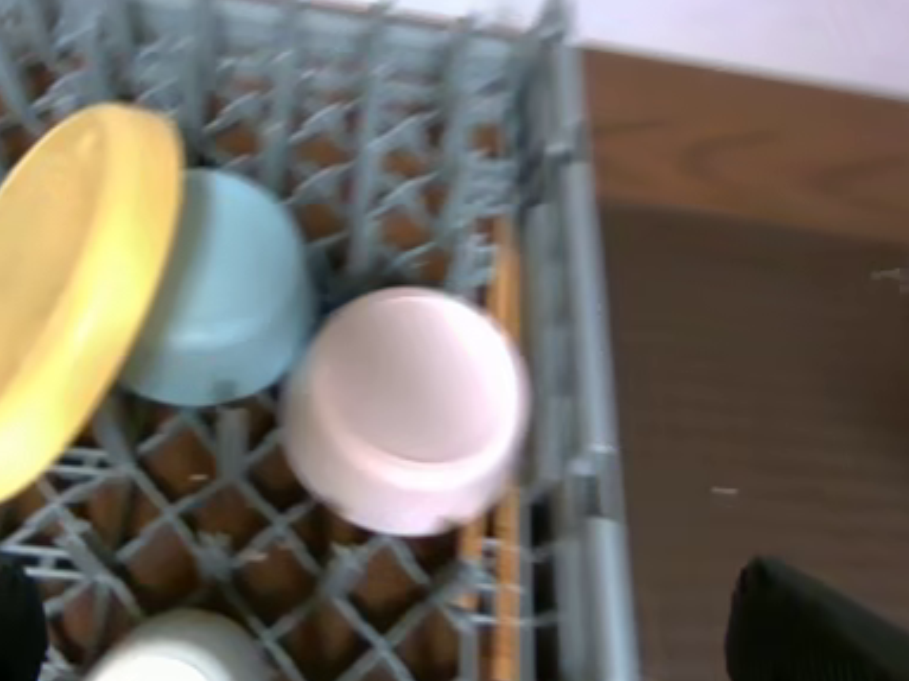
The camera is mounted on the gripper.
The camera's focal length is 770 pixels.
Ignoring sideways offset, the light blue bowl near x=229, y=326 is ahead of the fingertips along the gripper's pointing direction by 235 mm.
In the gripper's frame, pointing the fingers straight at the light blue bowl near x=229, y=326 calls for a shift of 64 mm to the left and 77 mm down.
